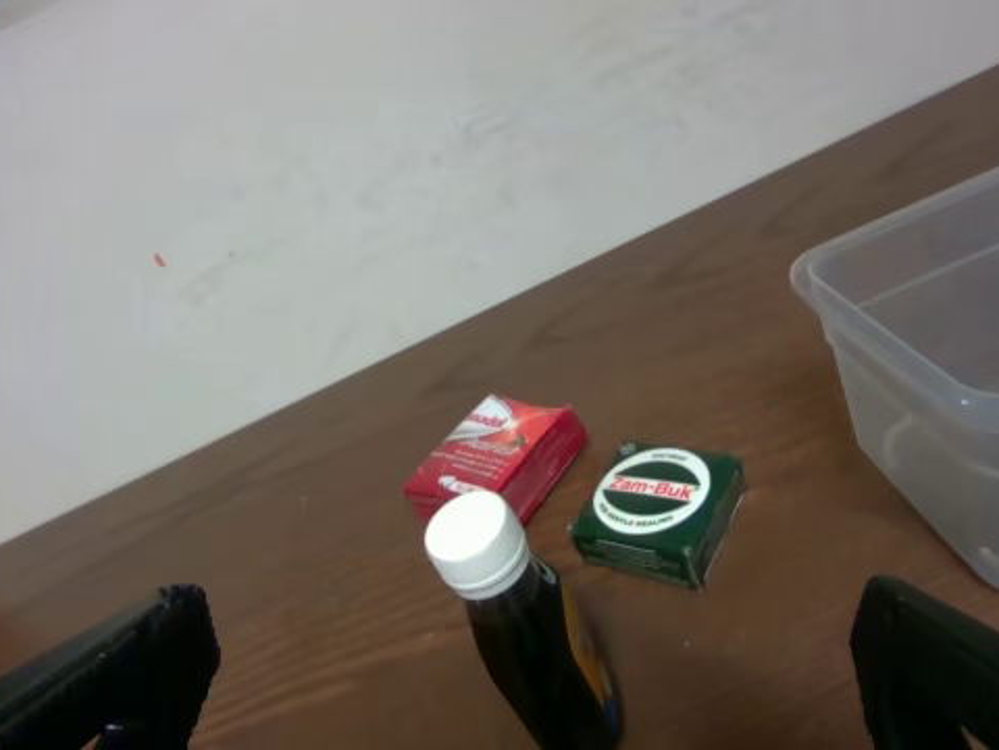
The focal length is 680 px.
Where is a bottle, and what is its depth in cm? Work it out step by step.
Pixel: (546, 667)
Opposite edges: (480, 651), (572, 602)
Apparent size = sqrt((572 - 480)^2 + (651 - 602)^2) = 104 px
Actual size: about 3.5 cm
Distance from the camera = focal length * actual size / apparent size = 680 * 3.5 / 104 = 22.9 cm
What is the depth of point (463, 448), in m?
0.39
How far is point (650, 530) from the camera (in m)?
0.30
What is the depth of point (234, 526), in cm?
51.0
